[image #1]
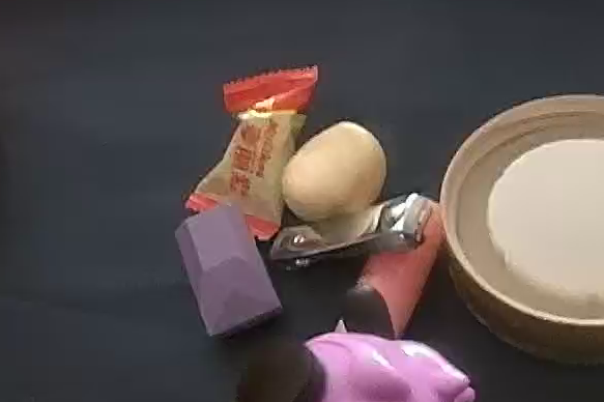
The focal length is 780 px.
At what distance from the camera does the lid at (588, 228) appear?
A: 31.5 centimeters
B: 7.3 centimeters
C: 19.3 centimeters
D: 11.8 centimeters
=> C
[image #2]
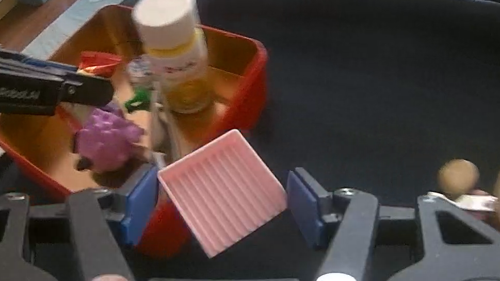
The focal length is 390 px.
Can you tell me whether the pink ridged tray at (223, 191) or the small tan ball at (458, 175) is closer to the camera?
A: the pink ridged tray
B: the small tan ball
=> A
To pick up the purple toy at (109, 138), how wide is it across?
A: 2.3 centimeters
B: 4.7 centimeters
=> B
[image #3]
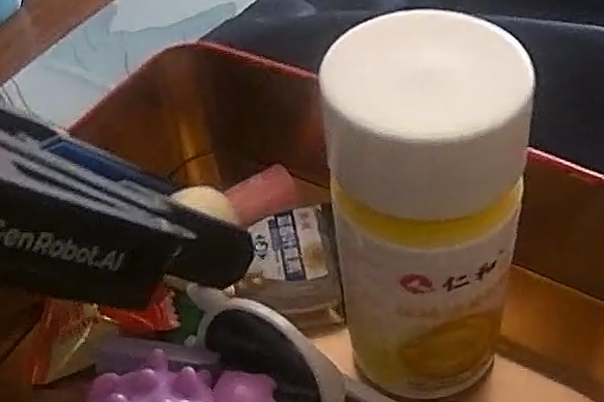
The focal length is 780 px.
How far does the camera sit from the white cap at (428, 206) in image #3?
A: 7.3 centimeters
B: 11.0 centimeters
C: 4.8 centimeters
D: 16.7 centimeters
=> D
